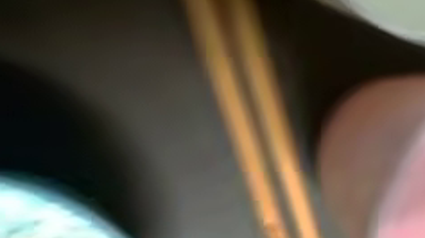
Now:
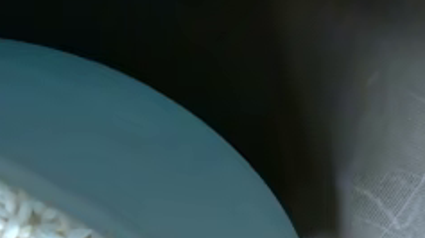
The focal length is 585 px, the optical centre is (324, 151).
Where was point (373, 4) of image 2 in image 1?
[146, 134]
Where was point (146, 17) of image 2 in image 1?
[36, 154]
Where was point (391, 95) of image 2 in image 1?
[164, 176]
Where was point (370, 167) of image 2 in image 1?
[162, 215]
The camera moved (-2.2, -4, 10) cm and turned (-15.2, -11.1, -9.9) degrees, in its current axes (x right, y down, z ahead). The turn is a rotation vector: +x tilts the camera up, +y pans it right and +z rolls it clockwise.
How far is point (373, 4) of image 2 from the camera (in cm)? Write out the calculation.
Same point in image 1: (146, 134)
Lens distortion: small
Corrected for the turn = (146, 134) rotated by (15.2, 11.1, 9.9) degrees = (278, -44)
Shift in x = 278 − 373 = -95 px
Pixels from centre = 278 − 324 = -46 px
Depth = (focal length × move right − pixels from centre × move ahead) / shift = (585 × (-2.2) − (-46) × 10) / (-95) = (-1287 − (-460)) / (-95) = -827 / (-95) = 8.7 cm
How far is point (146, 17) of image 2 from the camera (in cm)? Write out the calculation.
Same point in image 1: (36, 154)
Lens distortion: small
Corrected for the turn = (36, 154) rotated by (15.2, 11.1, 9.9) degrees = (174, -38)
Shift in y = -38 − 17 = -55 px
Pixels from centre = -38 − 151 = -189 px
Depth = (focal length × move down − pixels from centre × move ahead) / shift = (585 × (-4) − (-189) × 10) / (-55) = (-2340 − (-1890)) / (-55) = -450 / (-55) = 8.2 cm
